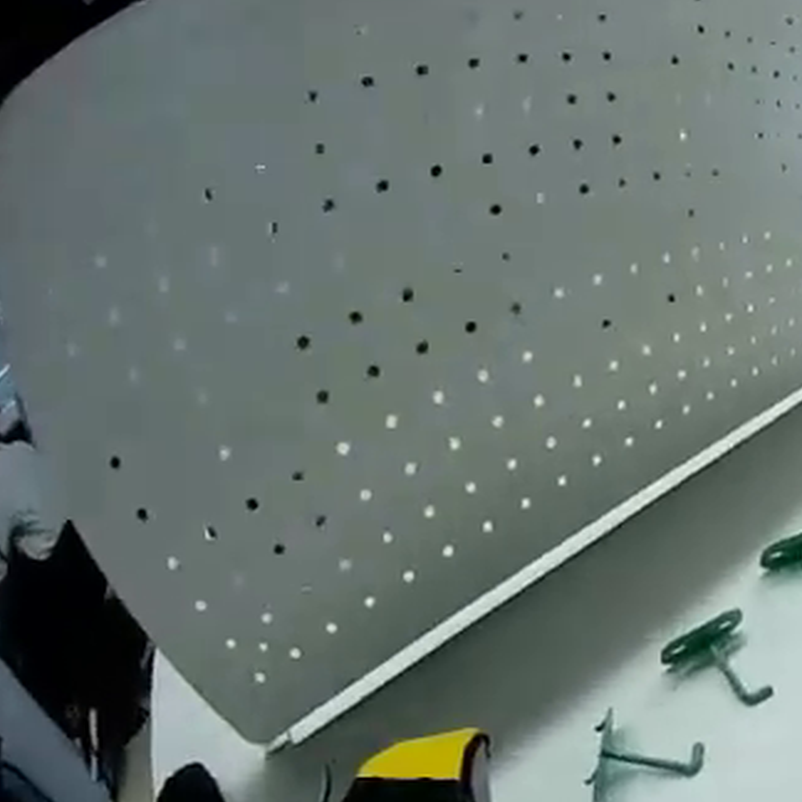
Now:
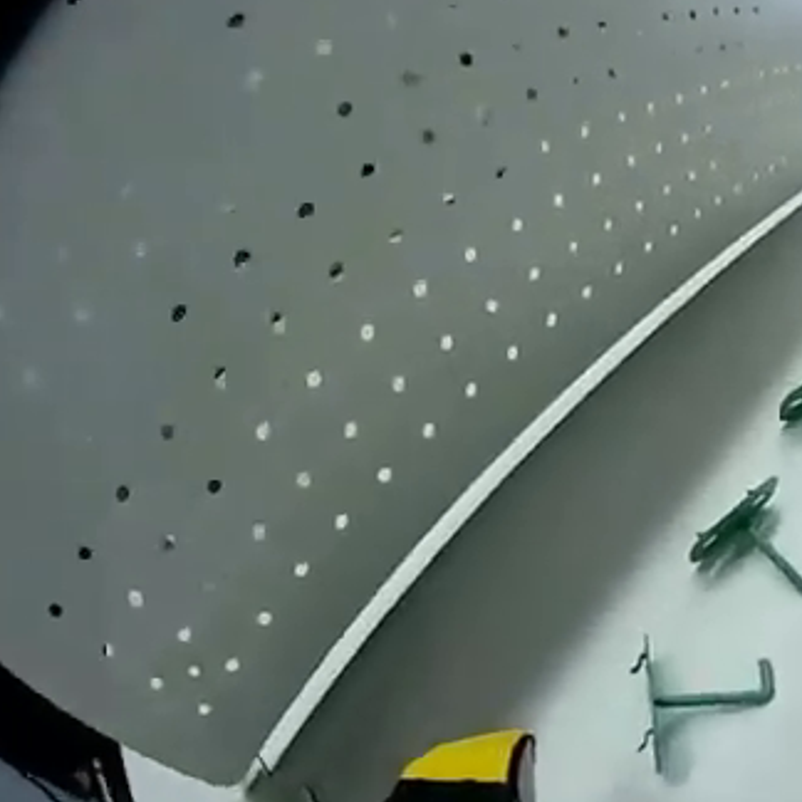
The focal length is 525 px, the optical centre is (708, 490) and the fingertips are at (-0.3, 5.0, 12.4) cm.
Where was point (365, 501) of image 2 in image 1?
[429, 566]
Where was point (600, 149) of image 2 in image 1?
[653, 324]
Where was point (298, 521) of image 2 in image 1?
[376, 565]
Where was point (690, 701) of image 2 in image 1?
[631, 759]
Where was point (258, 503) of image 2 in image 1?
[350, 543]
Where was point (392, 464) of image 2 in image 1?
[455, 544]
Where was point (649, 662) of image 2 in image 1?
[609, 728]
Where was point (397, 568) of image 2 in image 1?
[438, 625]
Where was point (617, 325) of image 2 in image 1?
[649, 474]
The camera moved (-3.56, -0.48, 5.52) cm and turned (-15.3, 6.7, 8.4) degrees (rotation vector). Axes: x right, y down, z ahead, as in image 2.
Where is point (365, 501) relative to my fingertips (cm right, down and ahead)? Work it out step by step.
Match in image 1: (429, 566)
Lens distortion: too large to triangulate
Estimated depth ≈ 17.4 cm
Right of the camera ≈ -13.5 cm
Down from the camera ≈ 0.4 cm
From the fingertips = (right, down, depth) - fingertips = (-13.5, 0.4, 17.4) - (-0.3, 5.0, 12.4) = (-13.2, -4.6, 5.0) cm
Between the fingers? no
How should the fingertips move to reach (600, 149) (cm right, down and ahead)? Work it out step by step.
Match in image 1: (653, 324)
Lens distortion: too large to triangulate
Estimated depth ≈ 20.5 cm
Right of the camera ≈ -5.1 cm
Down from the camera ≈ -16.0 cm
From the fingertips = (right, down, depth) - fingertips = (-5.1, -16.0, 20.5) - (-0.3, 5.0, 12.4) = (-4.8, -21.0, 8.1) cm
Between the fingers? no
